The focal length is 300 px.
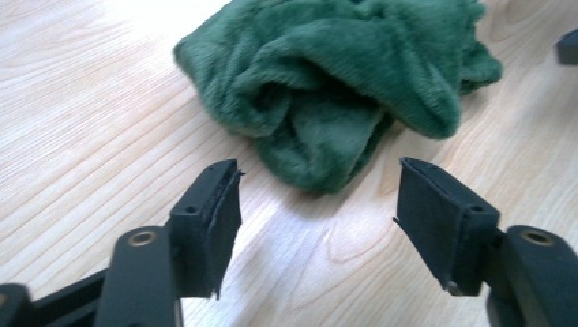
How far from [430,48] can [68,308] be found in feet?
0.497

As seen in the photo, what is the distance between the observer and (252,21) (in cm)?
13.7

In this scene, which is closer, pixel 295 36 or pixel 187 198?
pixel 187 198

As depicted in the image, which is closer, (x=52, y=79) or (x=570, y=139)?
(x=570, y=139)

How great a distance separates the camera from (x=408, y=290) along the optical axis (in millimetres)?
127

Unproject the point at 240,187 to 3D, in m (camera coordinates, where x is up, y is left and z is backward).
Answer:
(-0.012, 0.025, -0.151)

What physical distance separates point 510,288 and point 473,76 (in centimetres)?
13.2

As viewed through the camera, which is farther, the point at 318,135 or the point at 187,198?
the point at 318,135

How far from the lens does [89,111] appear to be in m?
0.175

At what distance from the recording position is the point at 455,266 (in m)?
0.072

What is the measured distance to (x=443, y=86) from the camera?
12.2 cm

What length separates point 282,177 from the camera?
143mm

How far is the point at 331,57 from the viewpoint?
116 millimetres

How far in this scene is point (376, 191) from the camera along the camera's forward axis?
150 mm

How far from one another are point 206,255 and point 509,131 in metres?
0.181

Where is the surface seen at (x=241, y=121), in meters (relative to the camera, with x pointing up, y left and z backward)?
(0.017, 0.020, -0.123)

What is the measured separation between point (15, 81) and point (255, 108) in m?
0.174
